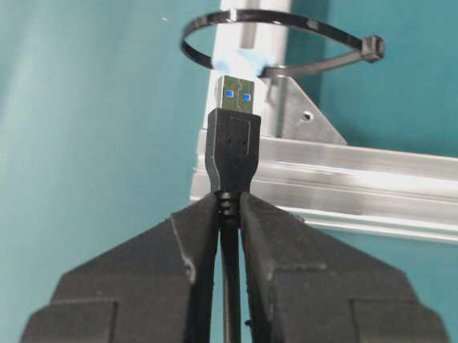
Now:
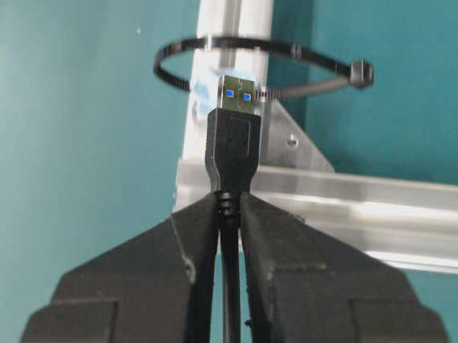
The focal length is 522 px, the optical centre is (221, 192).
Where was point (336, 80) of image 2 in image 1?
[348, 55]
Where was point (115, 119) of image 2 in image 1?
[140, 97]
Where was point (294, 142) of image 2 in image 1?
[309, 116]
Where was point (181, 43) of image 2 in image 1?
[206, 17]
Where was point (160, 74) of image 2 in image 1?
[185, 50]
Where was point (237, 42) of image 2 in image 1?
[258, 16]
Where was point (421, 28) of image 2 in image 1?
[431, 14]
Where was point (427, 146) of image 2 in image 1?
[436, 125]
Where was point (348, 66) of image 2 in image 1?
[360, 40]
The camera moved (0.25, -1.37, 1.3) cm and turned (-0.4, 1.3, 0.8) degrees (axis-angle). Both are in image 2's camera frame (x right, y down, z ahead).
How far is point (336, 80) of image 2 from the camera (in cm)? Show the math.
In image 1: (348, 55)
Lens distortion: small
Corrected for the turn = (348, 55) rotated by (0.4, -1.3, -0.8) degrees = (334, 50)
Disparity in y = 50 - 80 = -30 px
Pixels from centre = 50 - 192 = -142 px
Depth = (focal length * move down - pixels from centre * move ahead) / disparity = (522 * (-1.37) - (-142) * 1.3) / (-30) = (-715.14 - (-184.6)) / (-30) = -530.54 / (-30) = 17.7 cm
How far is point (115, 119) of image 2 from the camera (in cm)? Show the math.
In image 1: (140, 97)
Lens distortion: small
Corrected for the turn = (140, 97) rotated by (0.4, -1.3, -0.8) degrees = (126, 94)
Disparity in y = 94 - 119 = -25 px
Pixels from centre = 94 - 192 = -98 px
Depth = (focal length * move down - pixels from centre * move ahead) / disparity = (522 * (-1.37) - (-98) * 1.3) / (-25) = (-715.14 - (-127.4)) / (-25) = -587.74 / (-25) = 23.5 cm
